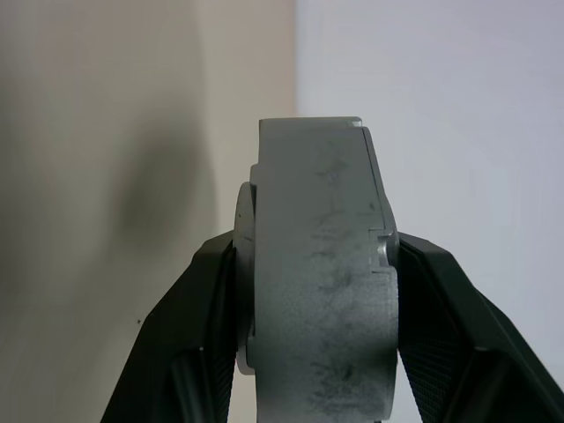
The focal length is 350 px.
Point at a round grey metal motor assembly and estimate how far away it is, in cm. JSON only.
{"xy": [315, 233], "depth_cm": 7.4}
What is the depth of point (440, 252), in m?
0.077
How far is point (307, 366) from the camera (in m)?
0.069
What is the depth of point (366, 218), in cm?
7.6
